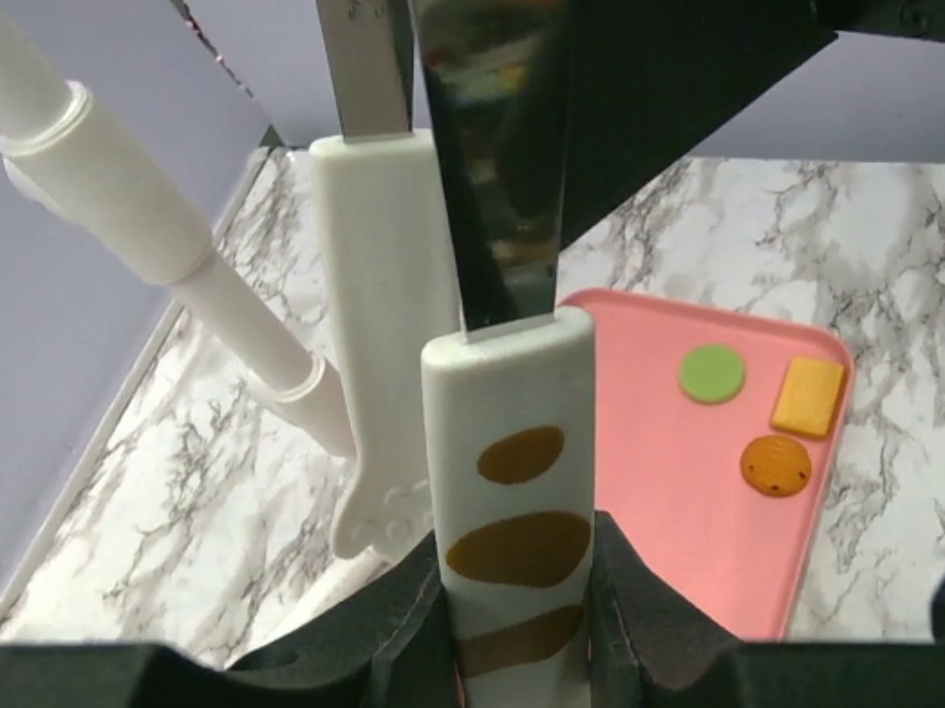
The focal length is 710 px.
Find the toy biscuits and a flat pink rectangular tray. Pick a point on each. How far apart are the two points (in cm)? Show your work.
Toy biscuits: pixel (776, 466), depth: about 45.0 cm
Flat pink rectangular tray: pixel (647, 483), depth: about 47.1 cm
Gap in the image plane: about 8.0 cm
Depth gap = 47.1 - 45.0 = 2.1 cm
Straight-line distance = sqrt(gap in the image plane^2 + depth gap^2) = sqrt(8.0^2 + 2.1^2) = 8.3 cm
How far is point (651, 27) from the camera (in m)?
0.112
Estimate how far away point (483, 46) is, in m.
0.071
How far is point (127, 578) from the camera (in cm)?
53.4
